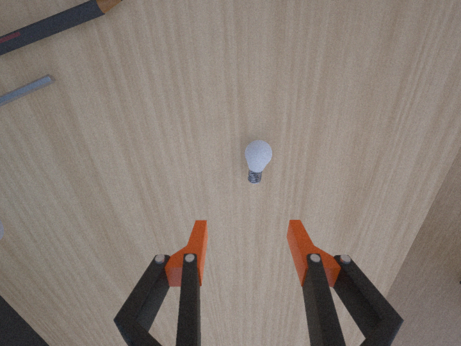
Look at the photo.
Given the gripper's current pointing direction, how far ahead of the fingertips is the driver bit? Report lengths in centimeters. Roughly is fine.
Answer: 8 centimetres.
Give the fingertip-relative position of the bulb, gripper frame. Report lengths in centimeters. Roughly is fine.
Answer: Right: 1 centimetre, up: 2 centimetres and forward: 7 centimetres.
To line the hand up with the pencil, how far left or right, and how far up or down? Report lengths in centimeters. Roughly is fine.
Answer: Left: 14 centimetres and up: 12 centimetres.
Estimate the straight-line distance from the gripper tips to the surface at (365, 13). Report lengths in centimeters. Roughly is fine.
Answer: 19 centimetres.
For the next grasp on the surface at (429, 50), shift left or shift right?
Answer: Right.
